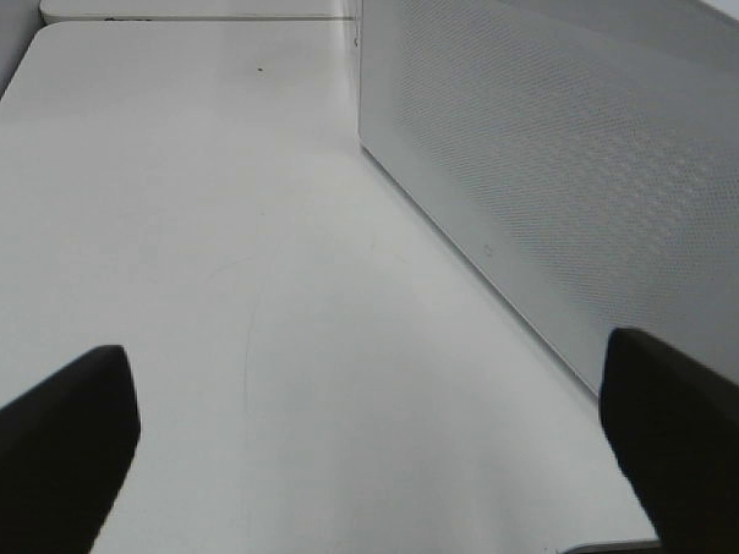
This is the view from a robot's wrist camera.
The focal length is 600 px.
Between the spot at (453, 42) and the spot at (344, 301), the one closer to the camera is the spot at (453, 42).
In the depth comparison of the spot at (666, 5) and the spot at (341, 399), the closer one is the spot at (666, 5).
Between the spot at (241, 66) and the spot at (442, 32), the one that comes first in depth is the spot at (442, 32).
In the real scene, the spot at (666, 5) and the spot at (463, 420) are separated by 26 cm, point to point.
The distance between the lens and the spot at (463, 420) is 39 cm.
